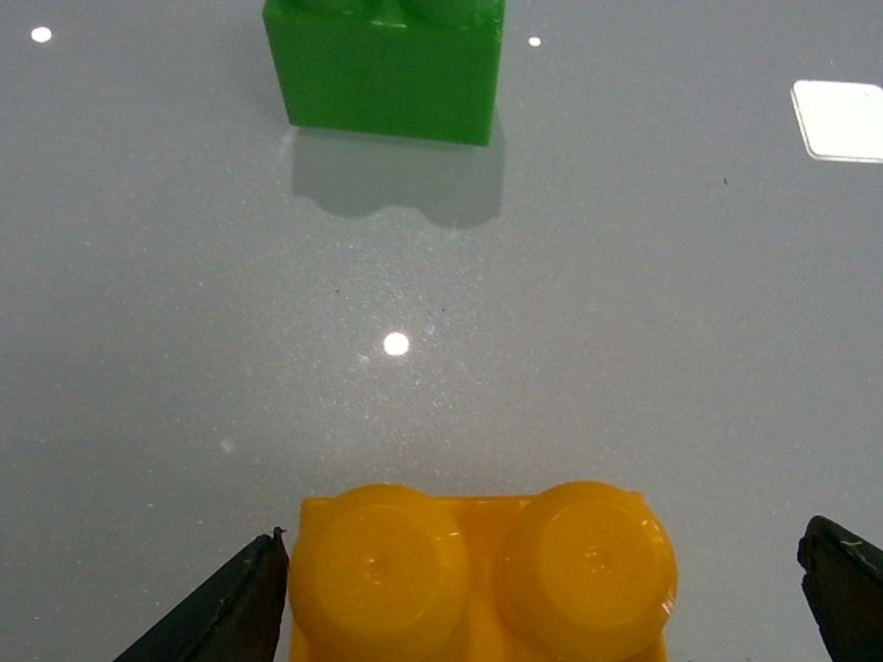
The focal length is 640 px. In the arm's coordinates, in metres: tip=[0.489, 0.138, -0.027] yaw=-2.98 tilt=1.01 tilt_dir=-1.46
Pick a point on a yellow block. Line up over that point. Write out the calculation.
Yellow block: pixel (478, 581)
Spot straight below the gripper: (525, 524)
Gap right in the image ≈ -0.008 m
Gap up in the image ≈ -0.009 m
Image right, in the arm's axes = (cos(yaw), sin(yaw)) = (cos(-2.98), sin(-2.98)) = (-0.987, -0.161)
Image up, in the arm's axes = (-sin(yaw), cos(yaw)) = (0.161, -0.987)
Move = gap right × image right + gap up × image up = -0.008 × (-0.987, -0.161) + (-0.009) × (0.161, -0.987) = (0.006, 0.010) m
New position = tip + move = (0.489, 0.138) + (0.006, 0.010) = (0.495, 0.148) m
Distance to move = √(0.006² + 0.010²) = 0.012 m
Lined up to begin with (within 0.02 m)? 0.012 < 0.02, so yes
